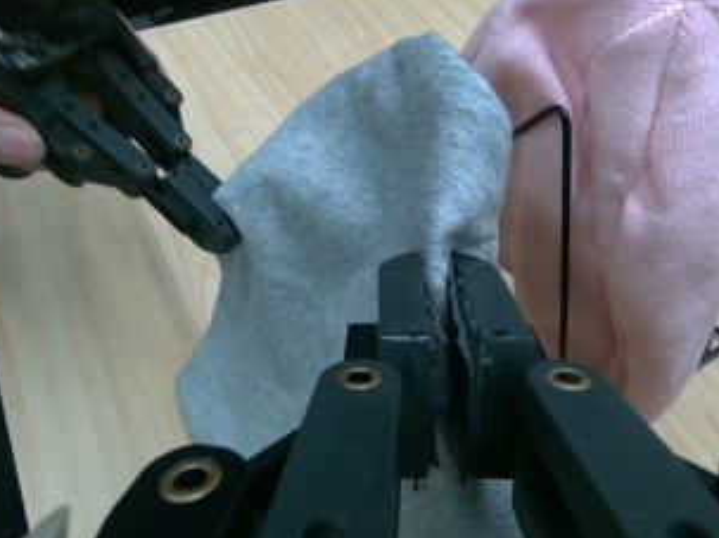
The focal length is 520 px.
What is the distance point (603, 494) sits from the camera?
0.049m

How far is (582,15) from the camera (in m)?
0.170

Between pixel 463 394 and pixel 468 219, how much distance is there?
0.132ft

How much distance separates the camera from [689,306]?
182 mm

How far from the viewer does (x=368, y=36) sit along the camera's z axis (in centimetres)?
50.2

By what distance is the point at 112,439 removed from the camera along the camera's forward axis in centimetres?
29.0

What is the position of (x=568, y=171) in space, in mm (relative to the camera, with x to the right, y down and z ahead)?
(80, -37, 191)

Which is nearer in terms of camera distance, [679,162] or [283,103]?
[679,162]

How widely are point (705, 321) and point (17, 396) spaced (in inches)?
13.62

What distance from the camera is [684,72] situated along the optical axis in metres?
0.160

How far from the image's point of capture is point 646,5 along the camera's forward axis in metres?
0.157

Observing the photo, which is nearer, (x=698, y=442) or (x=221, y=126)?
(x=698, y=442)

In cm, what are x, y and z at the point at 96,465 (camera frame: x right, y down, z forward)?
(-13.9, 10.4, 28.2)

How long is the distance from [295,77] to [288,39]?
0.058m

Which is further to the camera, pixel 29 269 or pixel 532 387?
pixel 29 269

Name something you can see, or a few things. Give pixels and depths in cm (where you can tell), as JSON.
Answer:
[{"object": "wire stand", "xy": [565, 219]}, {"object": "pink hat", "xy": [648, 157], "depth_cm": 17.2}]

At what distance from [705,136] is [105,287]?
33.5 centimetres

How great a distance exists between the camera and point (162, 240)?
364 millimetres
